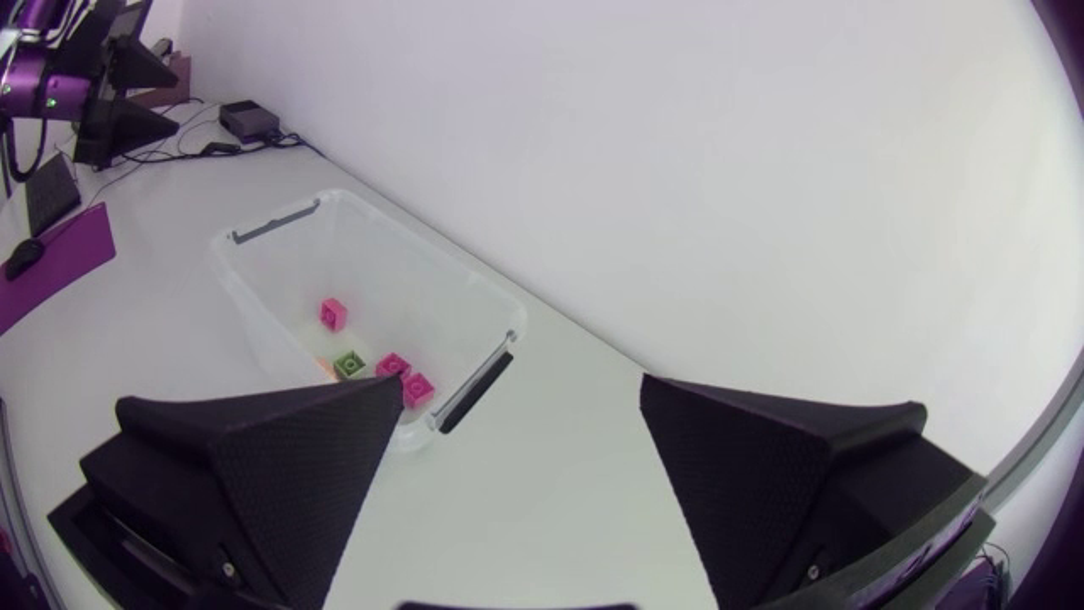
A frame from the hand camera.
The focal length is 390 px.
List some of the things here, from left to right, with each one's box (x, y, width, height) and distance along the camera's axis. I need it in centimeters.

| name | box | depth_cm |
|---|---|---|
| clear plastic bin | [212, 190, 315, 261] | 45.1 |
| pink toy block | [320, 298, 27, 34] | 45.3 |
| green toy block | [334, 351, 30, 29] | 41.3 |
| pink toy block | [374, 352, 38, 26] | 43.9 |
| pink toy block | [403, 373, 32, 35] | 42.5 |

